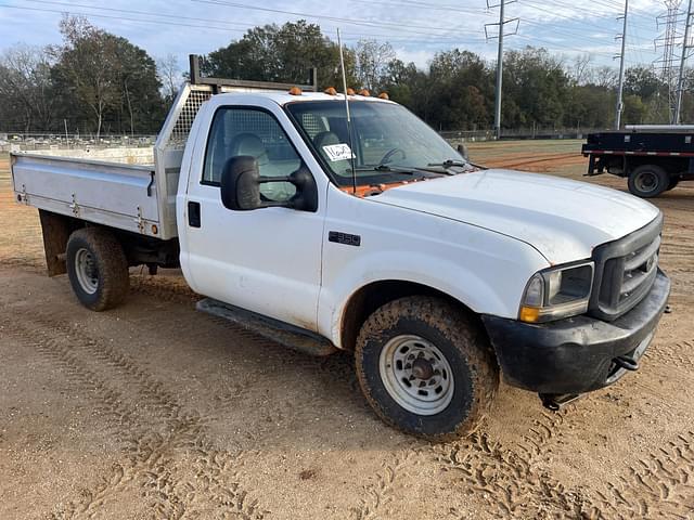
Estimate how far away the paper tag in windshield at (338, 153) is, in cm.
363.9
